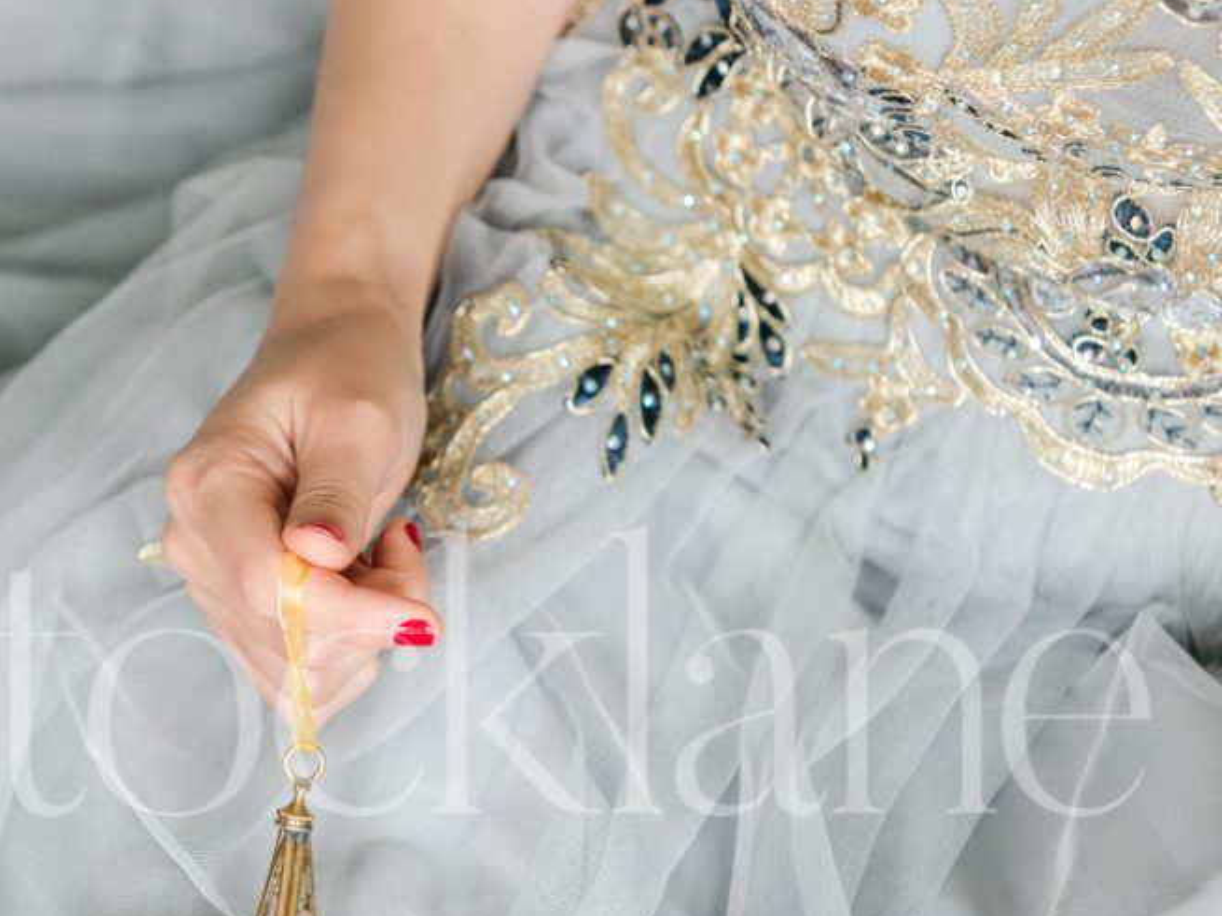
- Find the depth of the ornament hanging loop at (x=299, y=685). A rough figure will do. Tell me briefly.
- About 32 inches from the camera.
- Find the depth of the point at (x=1019, y=56). A rough figure will do. Tell me briefly.
- About 31 inches from the camera.
- Find the depth of the point at (x=652, y=200). A rough figure will do. Tell me briefly.
- About 36 inches from the camera.
- Find the depth of the point at (x=1030, y=765). A rough figure will do. Tell me briefly.
- About 34 inches from the camera.
- Find the depth of the point at (x=1122, y=250). A rough figure will do. Tell me briefly.
- About 32 inches from the camera.
- I want to know how far the point at (x=1030, y=765) is from the ornament hanging loop at (x=299, y=685). A rough figure will do. Tell me briefly.
- Roughly 9 inches.
